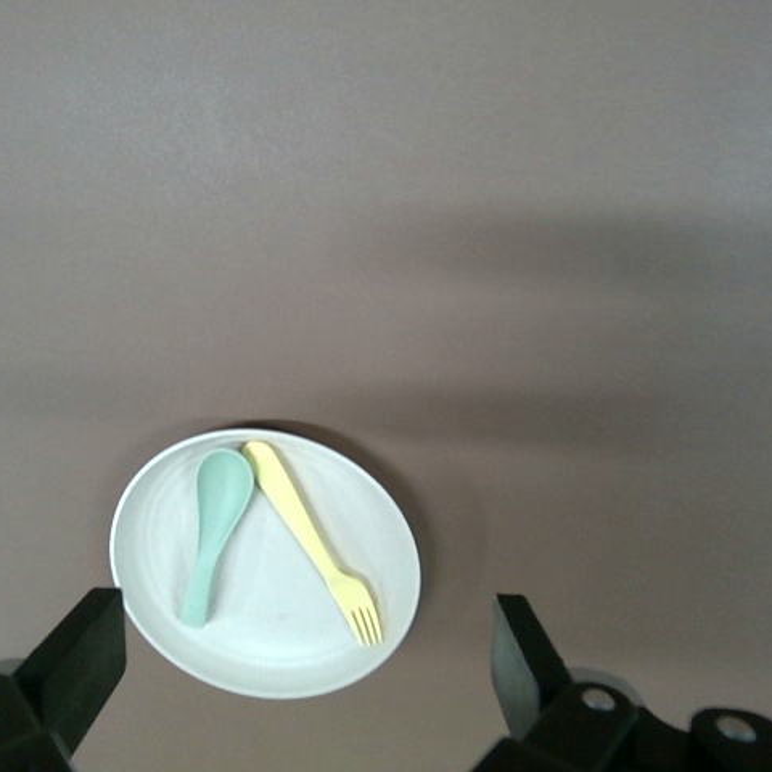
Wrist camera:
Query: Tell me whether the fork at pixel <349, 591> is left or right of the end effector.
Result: Right, I think.
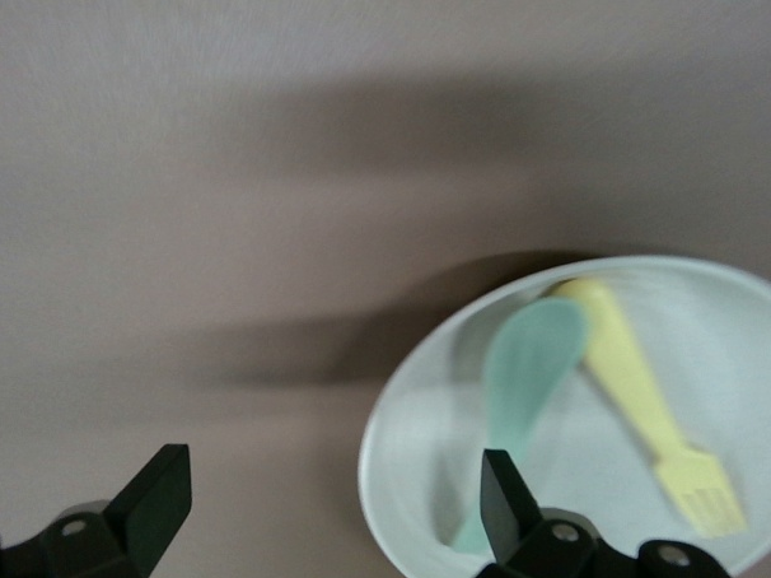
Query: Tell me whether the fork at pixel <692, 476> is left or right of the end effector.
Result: Right, I think.
